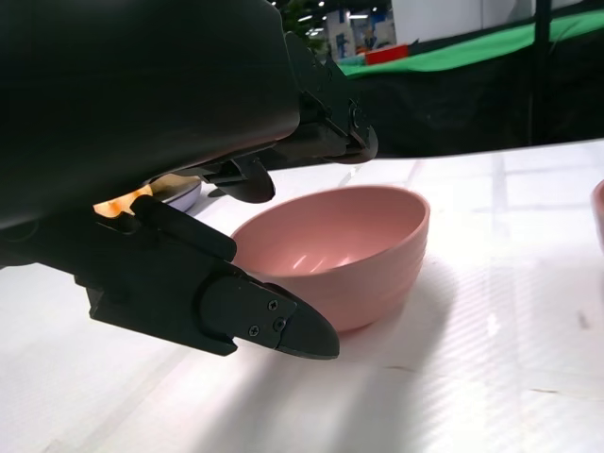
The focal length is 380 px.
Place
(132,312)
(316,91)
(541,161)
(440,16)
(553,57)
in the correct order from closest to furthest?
1. (132,312)
2. (316,91)
3. (541,161)
4. (553,57)
5. (440,16)

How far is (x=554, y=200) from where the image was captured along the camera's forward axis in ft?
1.014

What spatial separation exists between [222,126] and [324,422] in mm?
138

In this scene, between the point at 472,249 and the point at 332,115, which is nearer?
the point at 332,115

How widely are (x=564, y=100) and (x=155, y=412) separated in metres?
0.800

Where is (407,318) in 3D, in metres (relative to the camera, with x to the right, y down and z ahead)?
(0.057, 0.052, 0.212)

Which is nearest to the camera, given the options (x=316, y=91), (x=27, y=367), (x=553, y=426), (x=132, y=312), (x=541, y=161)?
(x=132, y=312)

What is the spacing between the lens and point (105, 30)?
0.056 metres

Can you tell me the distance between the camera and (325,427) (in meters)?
0.158

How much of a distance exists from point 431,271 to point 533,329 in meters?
0.077

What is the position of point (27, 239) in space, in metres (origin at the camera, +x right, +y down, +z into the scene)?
(-0.053, 0.002, 0.071)

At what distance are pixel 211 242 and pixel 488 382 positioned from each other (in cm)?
13.6

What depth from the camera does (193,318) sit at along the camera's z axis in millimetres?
94

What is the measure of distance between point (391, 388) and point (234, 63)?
0.152m

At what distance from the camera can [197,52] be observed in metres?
0.067

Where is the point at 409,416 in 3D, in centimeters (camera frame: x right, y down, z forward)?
(4.2, 7.9, 15.4)

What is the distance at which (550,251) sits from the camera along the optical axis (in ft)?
0.795

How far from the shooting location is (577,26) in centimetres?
67.7

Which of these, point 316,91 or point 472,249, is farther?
point 472,249

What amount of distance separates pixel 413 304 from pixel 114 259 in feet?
0.594

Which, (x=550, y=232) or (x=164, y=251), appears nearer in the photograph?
(x=164, y=251)

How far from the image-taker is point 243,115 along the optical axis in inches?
2.99

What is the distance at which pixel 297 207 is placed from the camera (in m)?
0.270
